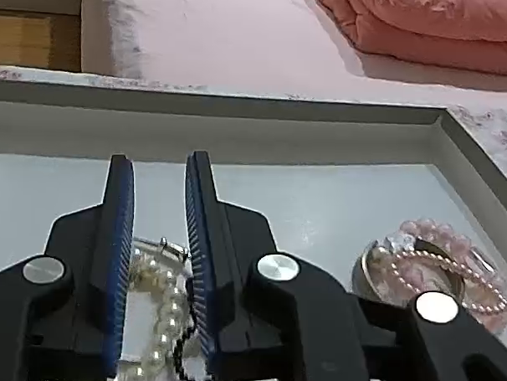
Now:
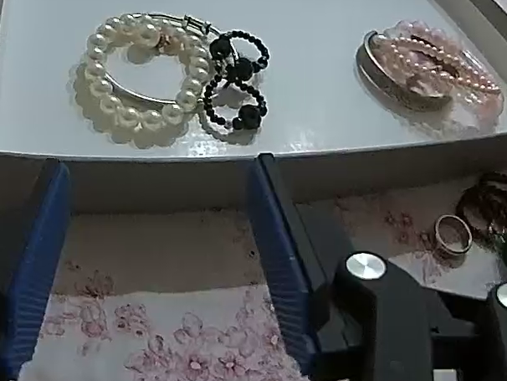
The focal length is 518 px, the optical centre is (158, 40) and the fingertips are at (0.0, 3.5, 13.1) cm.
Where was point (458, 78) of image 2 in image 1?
[464, 292]
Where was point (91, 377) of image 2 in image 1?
out of view
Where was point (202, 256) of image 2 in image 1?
out of view
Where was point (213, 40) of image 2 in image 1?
[190, 275]
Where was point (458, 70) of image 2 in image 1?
[466, 281]
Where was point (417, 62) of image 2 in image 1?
[419, 279]
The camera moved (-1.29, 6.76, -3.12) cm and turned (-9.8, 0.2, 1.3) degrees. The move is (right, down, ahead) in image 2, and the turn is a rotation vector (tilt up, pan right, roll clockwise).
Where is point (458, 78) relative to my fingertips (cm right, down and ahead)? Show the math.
Same point in image 1: (464, 292)
Lens distortion: too large to triangulate
Depth by eye ≈ 26.8 cm
Right of the camera ≈ 17.6 cm
Down from the camera ≈ 2.2 cm
From the fingertips = (right, down, depth) − fingertips = (17.6, 2.2, 26.8) − (0.0, 3.5, 13.1) = (17.6, -1.3, 13.7) cm
Is that point where the fingertips would close? no
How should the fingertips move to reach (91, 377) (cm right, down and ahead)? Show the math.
Same point in image 1: out of view, so can't triangulate
Depth by eye ≈ 13.4 cm
Right of the camera ≈ -2.1 cm
Down from the camera ≈ 10.4 cm
From the fingertips = (right, down, depth) − fingertips = (-2.1, 10.4, 13.4) − (0.0, 3.5, 13.1) = (-2.1, 6.9, 0.3) cm
Is that point where the fingertips would close? no
